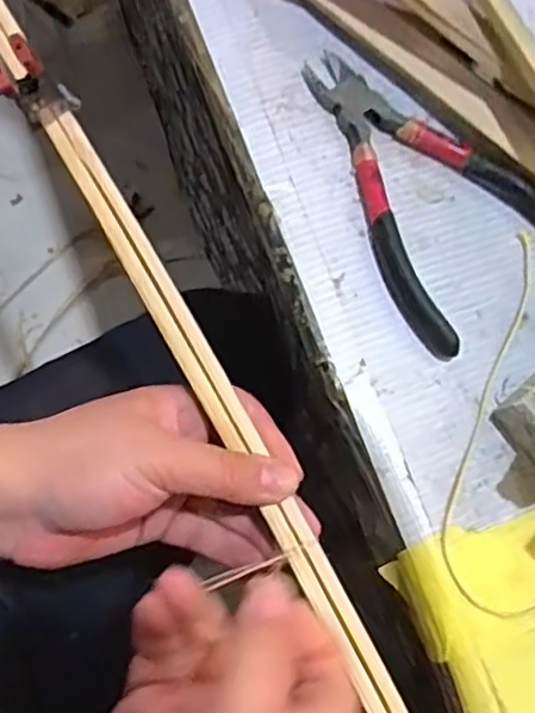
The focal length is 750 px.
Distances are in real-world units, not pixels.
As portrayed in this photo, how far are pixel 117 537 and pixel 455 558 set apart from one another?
146mm

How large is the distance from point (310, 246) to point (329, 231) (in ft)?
0.04

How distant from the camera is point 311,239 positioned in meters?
0.35

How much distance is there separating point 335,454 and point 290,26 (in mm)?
224

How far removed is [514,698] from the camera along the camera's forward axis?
30.3 cm

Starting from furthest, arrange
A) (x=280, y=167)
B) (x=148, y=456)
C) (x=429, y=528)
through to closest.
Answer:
(x=280, y=167) > (x=429, y=528) > (x=148, y=456)

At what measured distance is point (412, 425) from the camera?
0.33 m

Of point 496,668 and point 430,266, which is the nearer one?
point 496,668

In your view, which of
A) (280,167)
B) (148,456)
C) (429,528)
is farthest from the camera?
(280,167)

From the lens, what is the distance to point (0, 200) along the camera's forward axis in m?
1.11

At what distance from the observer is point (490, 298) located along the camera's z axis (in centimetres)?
34.9

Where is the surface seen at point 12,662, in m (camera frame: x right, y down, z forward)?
(-0.141, 0.169, 0.403)

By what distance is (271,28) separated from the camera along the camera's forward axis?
0.37 metres

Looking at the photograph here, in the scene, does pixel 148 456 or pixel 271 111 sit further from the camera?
pixel 271 111

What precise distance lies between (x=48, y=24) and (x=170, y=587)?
44.66 inches

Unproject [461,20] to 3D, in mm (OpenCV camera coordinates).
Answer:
(87, -150, 347)

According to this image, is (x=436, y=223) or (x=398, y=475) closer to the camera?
(x=398, y=475)

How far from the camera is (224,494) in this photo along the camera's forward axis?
29.1cm

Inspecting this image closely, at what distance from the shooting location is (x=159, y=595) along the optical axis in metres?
0.25

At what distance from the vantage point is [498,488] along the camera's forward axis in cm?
32.7

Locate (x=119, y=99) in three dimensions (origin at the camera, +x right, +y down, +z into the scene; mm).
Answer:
(-227, -393, 1170)

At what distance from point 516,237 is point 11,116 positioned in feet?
3.19

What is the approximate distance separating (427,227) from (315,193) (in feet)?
0.18
